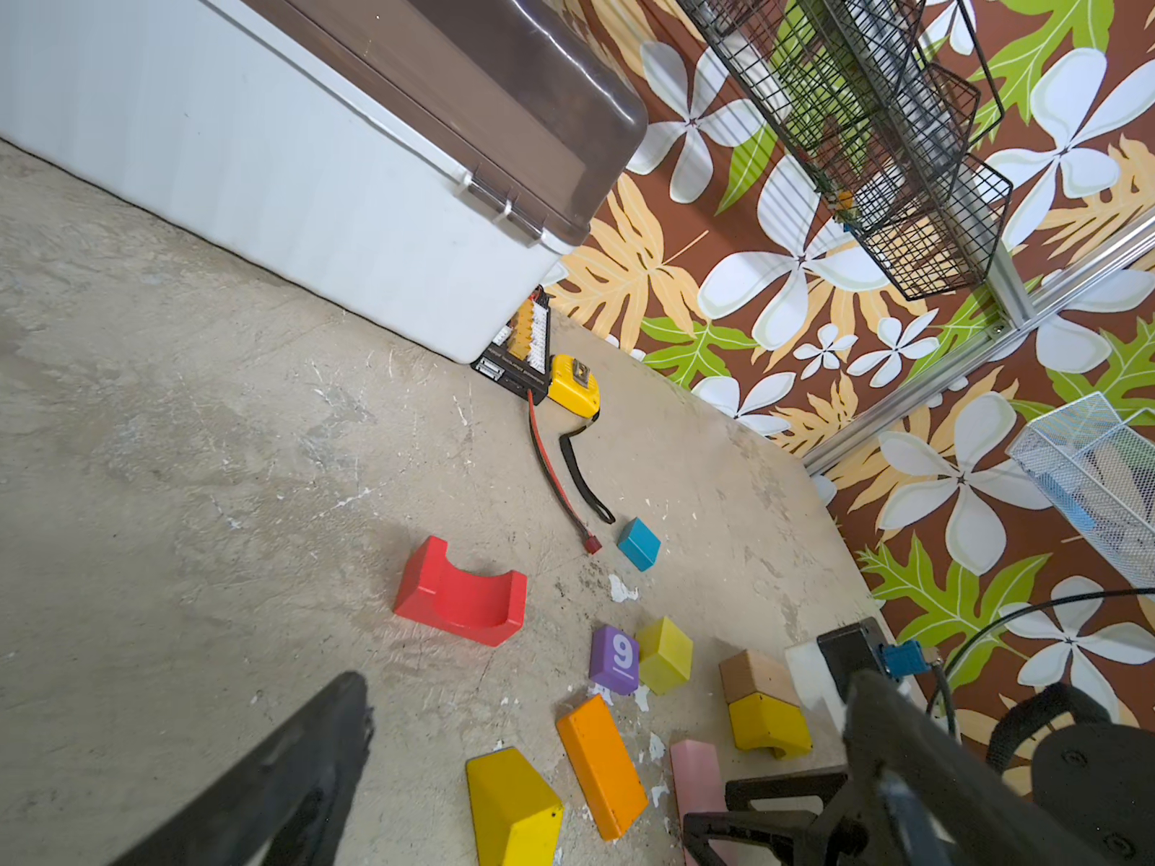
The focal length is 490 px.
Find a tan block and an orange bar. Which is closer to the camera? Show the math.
Tan block: at (752, 672), depth ≈ 37.3 cm
Orange bar: at (593, 744), depth ≈ 26.4 cm
Compare the depths: 26.4 < 37.3
Closer: orange bar
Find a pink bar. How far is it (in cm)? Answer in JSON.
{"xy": [699, 789], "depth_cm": 29.5}
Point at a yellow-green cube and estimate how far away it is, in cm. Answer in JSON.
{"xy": [665, 647], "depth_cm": 32.3}
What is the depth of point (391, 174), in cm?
27.4
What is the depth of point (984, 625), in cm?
68.1
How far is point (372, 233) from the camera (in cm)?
29.9
